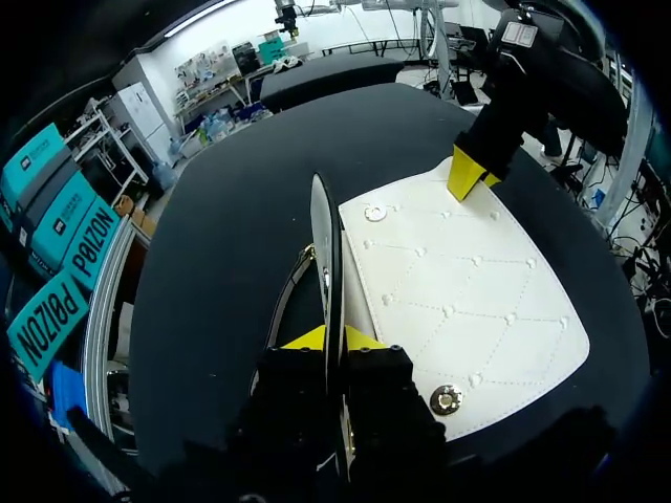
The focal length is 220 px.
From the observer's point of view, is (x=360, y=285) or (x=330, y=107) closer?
(x=360, y=285)

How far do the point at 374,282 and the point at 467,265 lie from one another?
0.220 ft

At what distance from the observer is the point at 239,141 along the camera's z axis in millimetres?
485

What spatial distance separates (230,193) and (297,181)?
0.425ft

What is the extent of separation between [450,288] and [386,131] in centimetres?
30.3

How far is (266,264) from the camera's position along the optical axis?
0.750 ft

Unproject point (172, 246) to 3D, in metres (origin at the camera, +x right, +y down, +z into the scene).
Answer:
(-0.275, -0.005, 0.303)

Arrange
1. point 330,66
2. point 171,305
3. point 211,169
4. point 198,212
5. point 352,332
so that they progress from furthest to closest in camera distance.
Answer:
point 330,66
point 211,169
point 198,212
point 171,305
point 352,332

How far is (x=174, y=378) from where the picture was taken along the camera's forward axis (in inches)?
6.65

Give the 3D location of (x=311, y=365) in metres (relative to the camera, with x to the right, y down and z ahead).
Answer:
(-0.009, 0.045, 0.078)

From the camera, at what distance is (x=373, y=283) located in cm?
15.6

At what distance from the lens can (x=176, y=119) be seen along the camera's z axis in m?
2.801

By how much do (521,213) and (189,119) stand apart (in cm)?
469.1

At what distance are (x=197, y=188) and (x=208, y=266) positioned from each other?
25.3cm

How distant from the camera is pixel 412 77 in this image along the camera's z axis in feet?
8.917

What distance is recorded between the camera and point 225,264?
0.802 ft

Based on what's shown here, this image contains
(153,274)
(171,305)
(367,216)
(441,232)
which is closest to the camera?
(441,232)

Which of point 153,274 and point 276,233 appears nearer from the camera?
point 276,233

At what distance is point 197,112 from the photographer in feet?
9.634

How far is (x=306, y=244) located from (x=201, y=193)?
298mm

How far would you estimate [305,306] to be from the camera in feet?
0.626

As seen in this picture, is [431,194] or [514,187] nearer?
[431,194]

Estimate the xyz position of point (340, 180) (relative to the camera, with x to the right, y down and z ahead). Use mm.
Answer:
(7, -90, 279)
